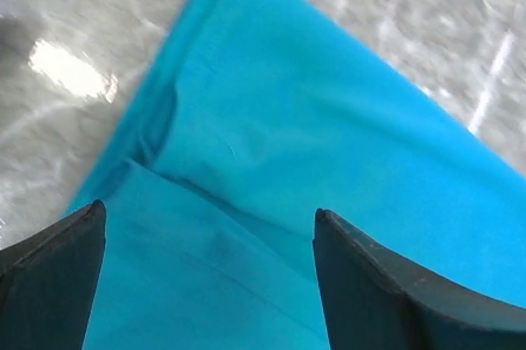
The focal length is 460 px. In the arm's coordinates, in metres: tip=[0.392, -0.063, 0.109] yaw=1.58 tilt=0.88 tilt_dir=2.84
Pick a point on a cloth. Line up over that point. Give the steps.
Cloth: at (264, 118)
Going straight down, the gripper lands at: (159, 190)
Offset right in the picture ~ 0.059 m
Offset up in the picture ~ 0.035 m
Picture right, in the arm's axes = (cos(yaw), sin(yaw)) = (cos(1.58), sin(1.58)) = (-0.009, 1.000)
Picture up, in the arm's axes = (-sin(yaw), cos(yaw)) = (-1.000, -0.009)
Move = offset right * picture right + offset up * picture up = 0.059 * (-0.009, 1.000) + 0.035 * (-1.000, -0.009) = (-0.036, 0.059) m
Target = tip + move = (0.392, -0.063) + (-0.036, 0.059) = (0.356, -0.004) m
Distance to move = sqrt((-0.036)**2 + 0.059**2) = 0.069 m
Lined up before moving (within 0.02 m)? 0.069 >= 0.02, so no
